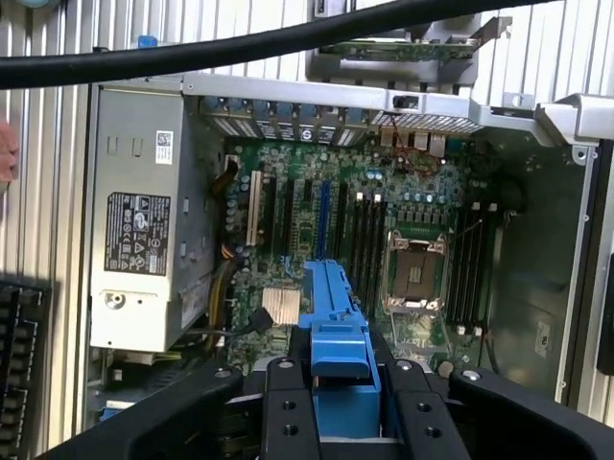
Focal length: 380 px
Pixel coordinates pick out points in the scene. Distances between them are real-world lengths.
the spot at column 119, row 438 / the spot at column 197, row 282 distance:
12 inches
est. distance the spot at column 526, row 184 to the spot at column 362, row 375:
15 inches
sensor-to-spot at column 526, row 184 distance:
16 inches
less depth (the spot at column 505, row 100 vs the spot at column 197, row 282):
The spot at column 505, row 100
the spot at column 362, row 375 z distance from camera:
4 inches
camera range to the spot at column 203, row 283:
16 inches
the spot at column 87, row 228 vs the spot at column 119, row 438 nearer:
The spot at column 119, row 438
